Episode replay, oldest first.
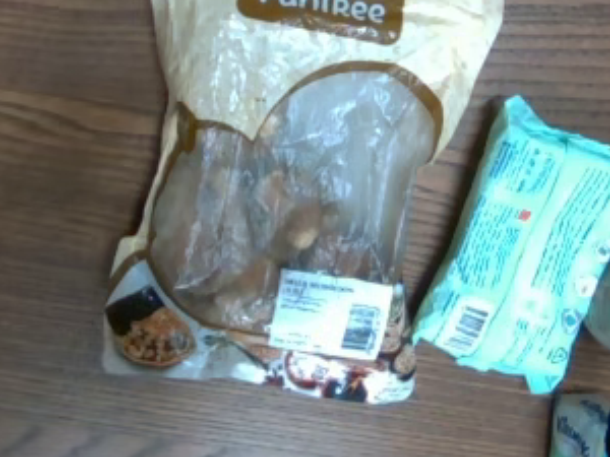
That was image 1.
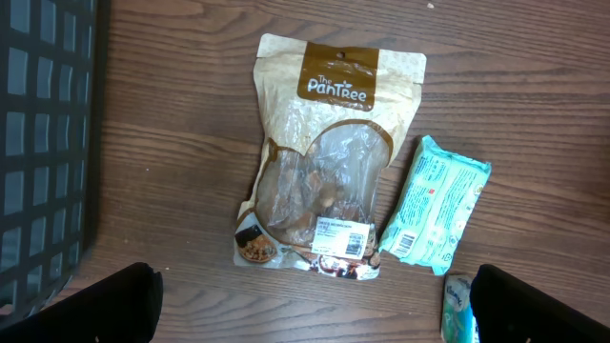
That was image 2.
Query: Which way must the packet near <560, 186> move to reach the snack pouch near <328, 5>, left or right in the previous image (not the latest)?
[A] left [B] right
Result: [A] left
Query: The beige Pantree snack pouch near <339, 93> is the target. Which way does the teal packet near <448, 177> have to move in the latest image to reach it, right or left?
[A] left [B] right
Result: [A] left
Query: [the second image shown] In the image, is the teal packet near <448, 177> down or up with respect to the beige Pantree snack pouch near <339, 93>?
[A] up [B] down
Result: [B] down
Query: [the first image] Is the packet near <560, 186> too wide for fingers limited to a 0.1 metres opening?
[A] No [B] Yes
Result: [A] No
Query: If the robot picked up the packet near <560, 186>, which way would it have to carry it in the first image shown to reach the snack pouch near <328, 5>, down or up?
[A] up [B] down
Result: [A] up
